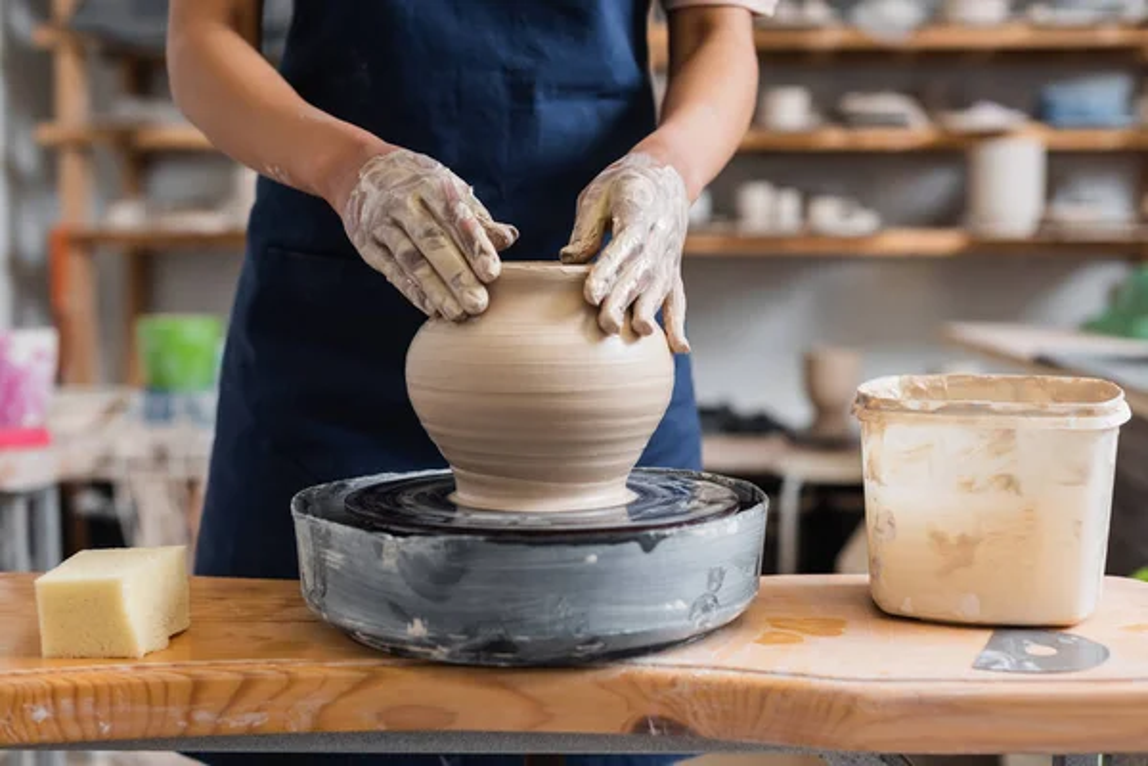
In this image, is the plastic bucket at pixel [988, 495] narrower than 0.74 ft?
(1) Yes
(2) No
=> 1
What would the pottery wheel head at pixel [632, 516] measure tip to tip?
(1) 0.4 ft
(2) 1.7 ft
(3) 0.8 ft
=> 3
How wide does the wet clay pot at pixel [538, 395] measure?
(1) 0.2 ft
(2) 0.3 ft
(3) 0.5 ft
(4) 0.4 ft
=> 3
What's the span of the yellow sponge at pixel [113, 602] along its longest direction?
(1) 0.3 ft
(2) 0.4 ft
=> 1
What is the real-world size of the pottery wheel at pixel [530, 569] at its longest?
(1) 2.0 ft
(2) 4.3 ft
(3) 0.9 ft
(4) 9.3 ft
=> 3
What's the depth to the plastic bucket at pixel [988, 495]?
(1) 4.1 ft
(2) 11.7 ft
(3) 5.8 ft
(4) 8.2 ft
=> 1
